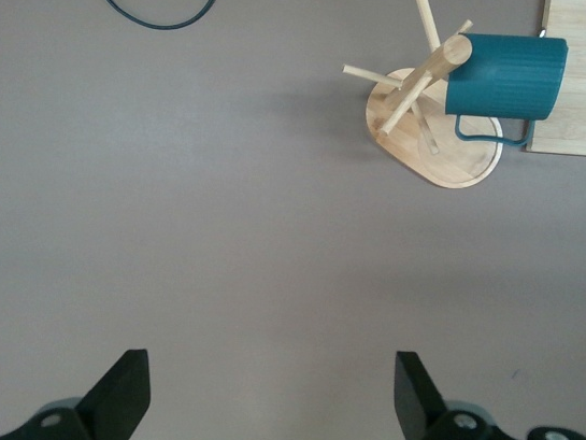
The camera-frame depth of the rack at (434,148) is 60 cm.
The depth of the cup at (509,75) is 38 cm.
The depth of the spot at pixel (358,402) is 69 cm.
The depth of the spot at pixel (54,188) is 67 cm.
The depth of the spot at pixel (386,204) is 65 cm.
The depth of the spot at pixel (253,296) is 68 cm.
